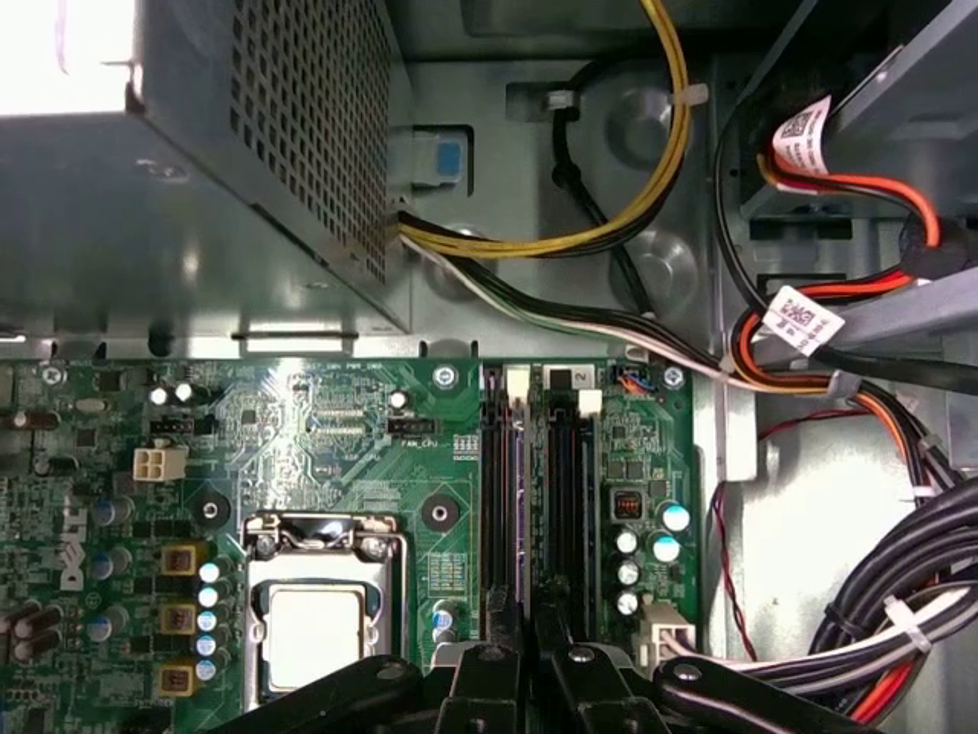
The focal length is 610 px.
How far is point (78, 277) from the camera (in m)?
0.125
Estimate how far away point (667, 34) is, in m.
0.145
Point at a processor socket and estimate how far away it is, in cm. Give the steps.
Location: (327, 574)
Edge pixels: (247, 611), (406, 610)
Size in the image = sqrt((406 - 247)^2 + (611 - 610)^2) = 159 px
Real size ≈ 4.9 cm
Distance = focal length * real size / size in the image = 610 * 4.9 / 159 = 18.8 cm
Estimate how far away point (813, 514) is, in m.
0.202
